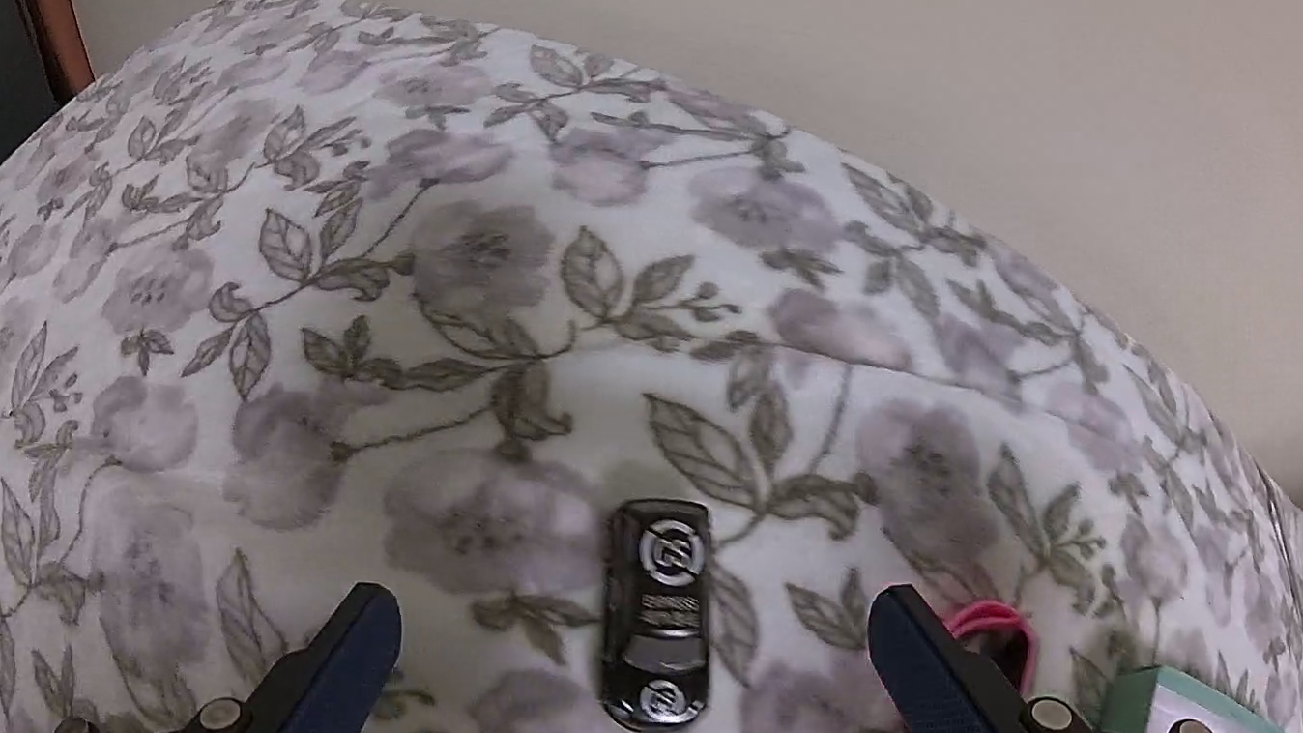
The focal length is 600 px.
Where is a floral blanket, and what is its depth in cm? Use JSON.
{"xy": [334, 294], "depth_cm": 22.7}
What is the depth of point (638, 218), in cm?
26.5
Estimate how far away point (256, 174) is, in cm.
25.9
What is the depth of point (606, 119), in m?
0.301
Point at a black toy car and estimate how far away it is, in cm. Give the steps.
Position in the image: (657, 543)
Endpoints: (605, 615), (707, 615)
Apparent size = 707 - 605 = 102 px
Actual size ≈ 2.9 cm
Depth = focal length × actual size / apparent size = 600 × 2.9 / 102 = 17.1 cm
